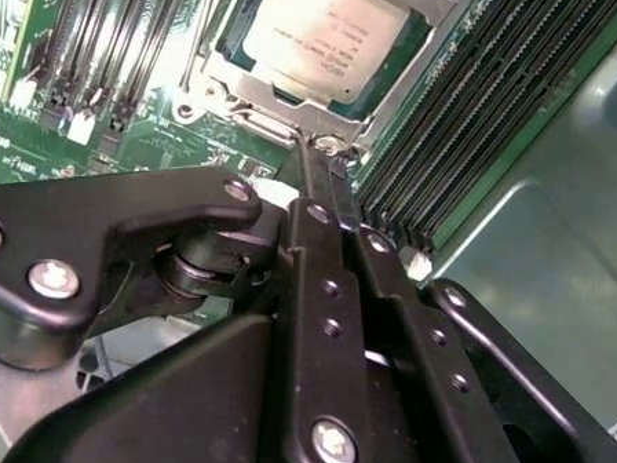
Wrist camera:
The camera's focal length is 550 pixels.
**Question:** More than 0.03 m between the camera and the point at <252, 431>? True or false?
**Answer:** True

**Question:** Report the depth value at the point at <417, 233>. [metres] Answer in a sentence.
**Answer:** Its depth is about 0.220 m.

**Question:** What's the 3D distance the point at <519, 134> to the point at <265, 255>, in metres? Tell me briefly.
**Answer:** approx 0.131 m

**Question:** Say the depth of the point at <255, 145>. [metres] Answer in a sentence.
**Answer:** The depth is 0.199 m.

